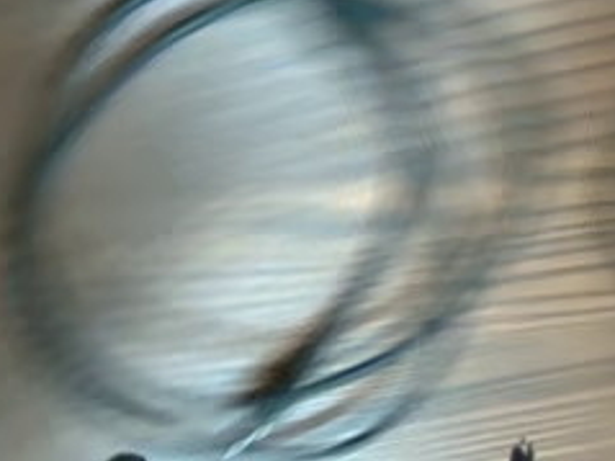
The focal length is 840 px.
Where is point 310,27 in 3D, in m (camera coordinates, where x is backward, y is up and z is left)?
(-0.224, 0.055, -0.001)

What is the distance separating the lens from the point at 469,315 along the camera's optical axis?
26.2cm

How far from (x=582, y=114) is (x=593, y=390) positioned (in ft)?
0.315

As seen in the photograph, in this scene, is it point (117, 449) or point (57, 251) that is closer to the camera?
point (57, 251)

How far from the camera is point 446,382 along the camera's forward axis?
0.268 metres

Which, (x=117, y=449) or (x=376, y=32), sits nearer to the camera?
(x=376, y=32)

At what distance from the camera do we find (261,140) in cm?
23.1

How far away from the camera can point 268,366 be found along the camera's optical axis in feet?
0.830

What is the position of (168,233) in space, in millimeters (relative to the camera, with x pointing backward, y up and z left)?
(-234, -1, 38)

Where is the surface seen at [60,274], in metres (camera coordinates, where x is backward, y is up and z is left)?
(-0.231, -0.012, 0.067)

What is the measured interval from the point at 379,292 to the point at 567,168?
6.9 cm

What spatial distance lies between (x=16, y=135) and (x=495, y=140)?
0.134 metres

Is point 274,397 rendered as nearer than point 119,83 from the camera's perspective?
No

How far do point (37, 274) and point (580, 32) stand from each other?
0.169 meters

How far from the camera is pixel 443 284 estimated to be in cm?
25.7

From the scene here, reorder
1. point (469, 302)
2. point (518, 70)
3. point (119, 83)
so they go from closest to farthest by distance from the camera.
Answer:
point (119, 83) → point (518, 70) → point (469, 302)

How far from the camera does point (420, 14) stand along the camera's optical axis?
22.9 cm

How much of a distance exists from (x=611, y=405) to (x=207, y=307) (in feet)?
0.477

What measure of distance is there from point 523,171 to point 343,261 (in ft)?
0.200

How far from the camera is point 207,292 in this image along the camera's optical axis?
24.1 cm

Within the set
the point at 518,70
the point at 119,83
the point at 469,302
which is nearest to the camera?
the point at 119,83

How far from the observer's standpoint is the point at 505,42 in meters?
0.237

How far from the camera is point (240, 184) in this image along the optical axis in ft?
0.767
